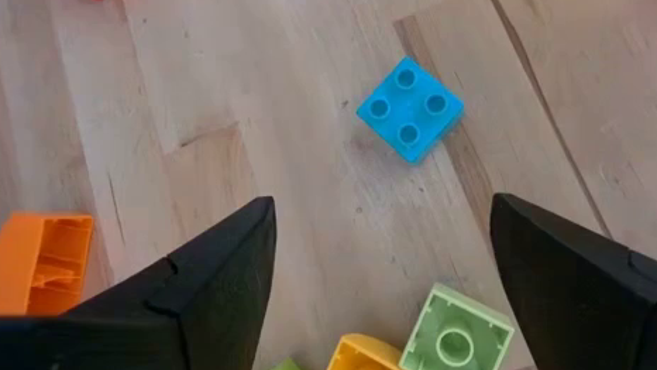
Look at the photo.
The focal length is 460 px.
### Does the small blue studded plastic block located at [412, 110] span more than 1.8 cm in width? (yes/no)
yes

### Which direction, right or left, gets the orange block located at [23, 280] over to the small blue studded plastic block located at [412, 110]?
right

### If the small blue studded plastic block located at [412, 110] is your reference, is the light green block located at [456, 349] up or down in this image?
down

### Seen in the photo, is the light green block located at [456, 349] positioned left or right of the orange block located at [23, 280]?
right

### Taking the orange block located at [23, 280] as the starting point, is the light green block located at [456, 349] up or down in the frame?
down

